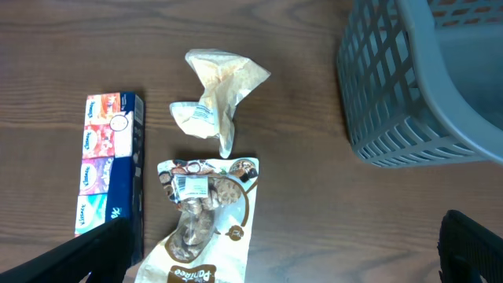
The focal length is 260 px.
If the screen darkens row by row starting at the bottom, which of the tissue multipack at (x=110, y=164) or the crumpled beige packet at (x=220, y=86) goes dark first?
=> the tissue multipack
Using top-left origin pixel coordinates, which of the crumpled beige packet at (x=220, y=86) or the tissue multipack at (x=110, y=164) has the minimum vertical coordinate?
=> the crumpled beige packet
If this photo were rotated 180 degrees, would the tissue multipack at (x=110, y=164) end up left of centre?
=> no
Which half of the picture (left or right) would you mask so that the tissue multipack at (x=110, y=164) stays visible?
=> right
